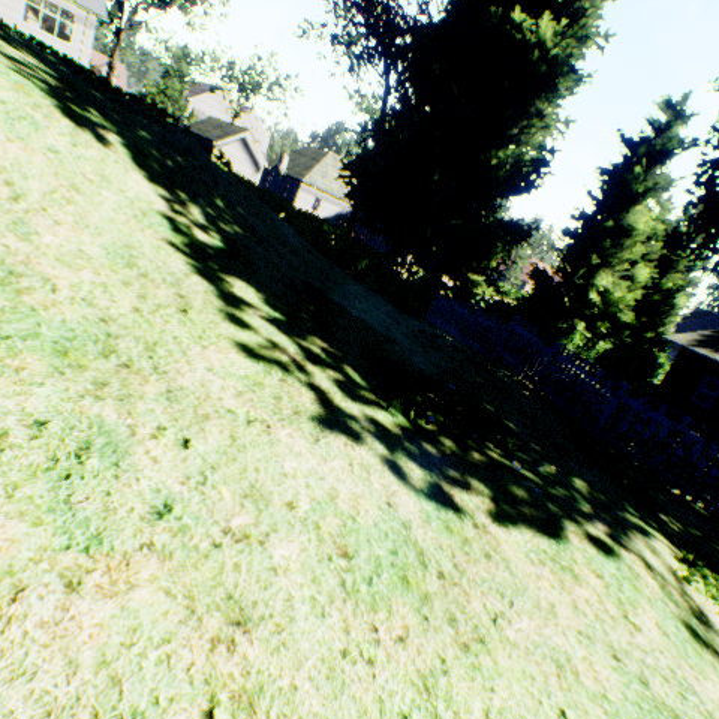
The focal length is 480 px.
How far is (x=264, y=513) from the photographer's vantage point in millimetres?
2045

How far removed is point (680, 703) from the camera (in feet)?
7.15

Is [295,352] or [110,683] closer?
[110,683]

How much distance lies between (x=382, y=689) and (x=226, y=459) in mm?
1179

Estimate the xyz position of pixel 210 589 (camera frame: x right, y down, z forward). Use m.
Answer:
(-0.50, 0.78, 1.59)

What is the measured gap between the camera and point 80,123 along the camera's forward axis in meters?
5.35

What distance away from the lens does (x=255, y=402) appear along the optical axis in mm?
2836

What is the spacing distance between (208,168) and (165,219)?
3084mm

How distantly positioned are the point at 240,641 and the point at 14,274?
7.75 ft

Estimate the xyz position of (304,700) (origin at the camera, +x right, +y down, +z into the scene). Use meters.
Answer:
(-0.17, 1.04, 1.40)

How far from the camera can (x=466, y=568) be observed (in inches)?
97.8

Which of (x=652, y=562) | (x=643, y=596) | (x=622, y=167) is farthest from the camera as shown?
(x=622, y=167)

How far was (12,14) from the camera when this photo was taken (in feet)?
113

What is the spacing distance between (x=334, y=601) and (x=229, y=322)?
2.47 m

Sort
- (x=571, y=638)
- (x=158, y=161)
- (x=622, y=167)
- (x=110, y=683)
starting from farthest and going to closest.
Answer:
1. (x=622, y=167)
2. (x=158, y=161)
3. (x=571, y=638)
4. (x=110, y=683)

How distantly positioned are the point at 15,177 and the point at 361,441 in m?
3.20

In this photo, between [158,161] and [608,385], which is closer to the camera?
[158,161]

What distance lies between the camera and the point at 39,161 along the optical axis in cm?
418

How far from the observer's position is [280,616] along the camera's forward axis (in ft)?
5.33

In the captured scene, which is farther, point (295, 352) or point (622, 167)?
point (622, 167)

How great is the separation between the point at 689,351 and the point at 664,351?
14.8m

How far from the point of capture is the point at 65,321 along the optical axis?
2.64 m

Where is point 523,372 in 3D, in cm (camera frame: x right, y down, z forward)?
(417, 36, 1197)
